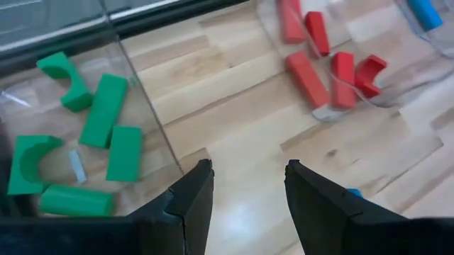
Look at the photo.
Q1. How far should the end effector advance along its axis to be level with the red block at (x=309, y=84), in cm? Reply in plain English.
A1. Approximately 24.3 cm.

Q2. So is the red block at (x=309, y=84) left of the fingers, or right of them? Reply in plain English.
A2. Right!

